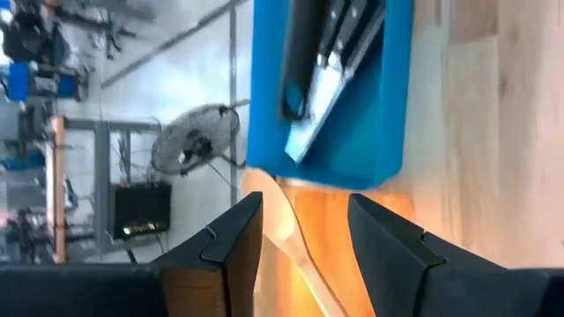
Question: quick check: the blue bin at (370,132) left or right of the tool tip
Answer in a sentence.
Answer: Relative to the gripper, the blue bin at (370,132) is on the right.

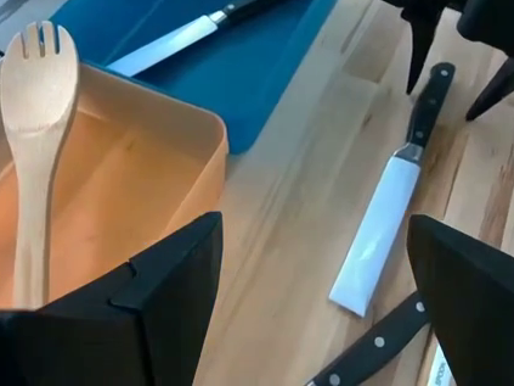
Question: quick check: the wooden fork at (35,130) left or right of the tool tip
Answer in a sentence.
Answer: Relative to the gripper, the wooden fork at (35,130) is on the left.

